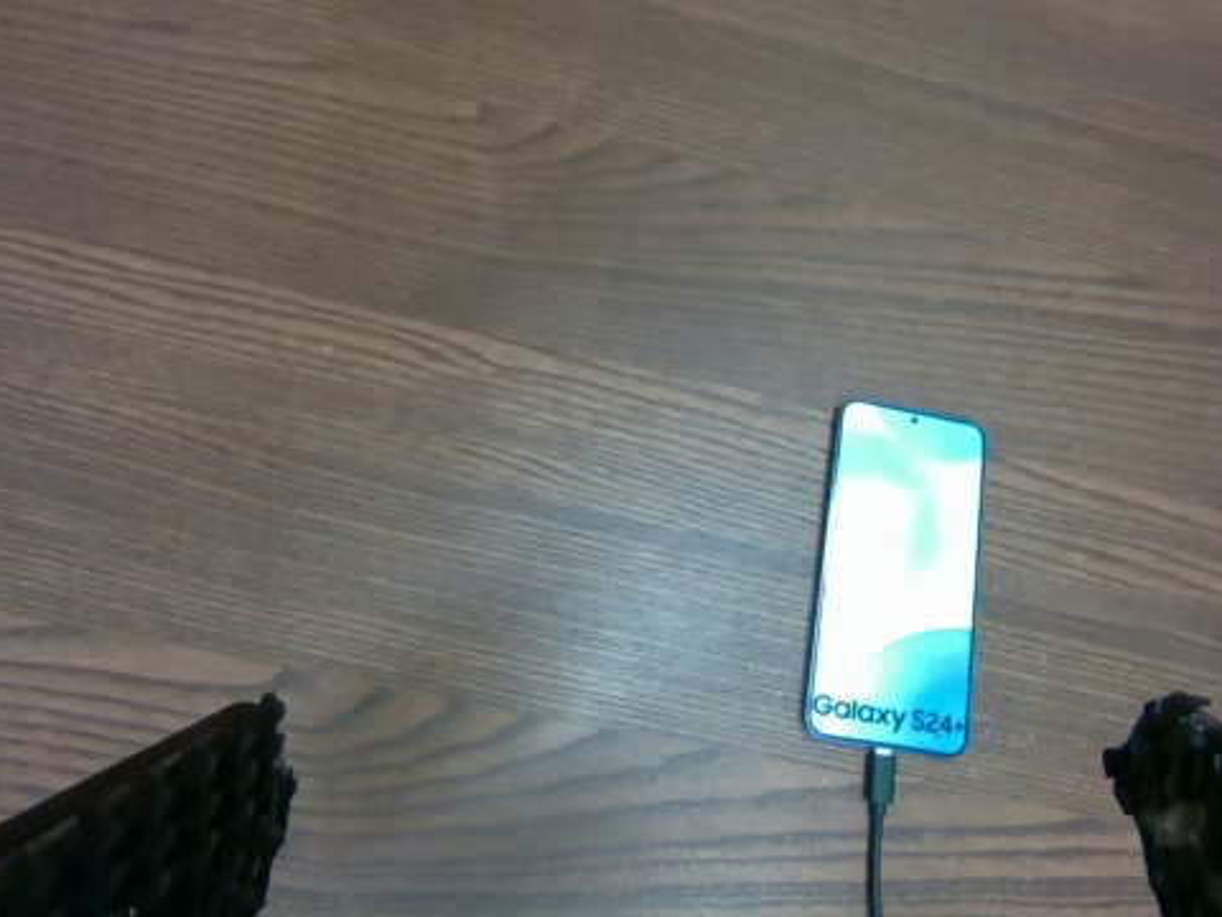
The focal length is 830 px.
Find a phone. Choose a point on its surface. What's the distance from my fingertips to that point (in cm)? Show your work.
Where the fingertips would meet: at (673, 753), depth ≈ 9.5 cm
Phone: at (897, 589), depth ≈ 38.1 cm
Ahead = object depth - fingertip depth = 38.1 - 9.5 = 28.6 cm
Right of the fingertips ≈ 10.0 cm
Down from the fingertips ≈ 2.6 cm
Distance = √(ahead² + right² + down²) = √(28.6² + 10.0² + 2.6²) = 30.4 cm
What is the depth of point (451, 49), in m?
0.42
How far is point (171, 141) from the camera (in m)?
0.39
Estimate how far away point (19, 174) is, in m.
0.37
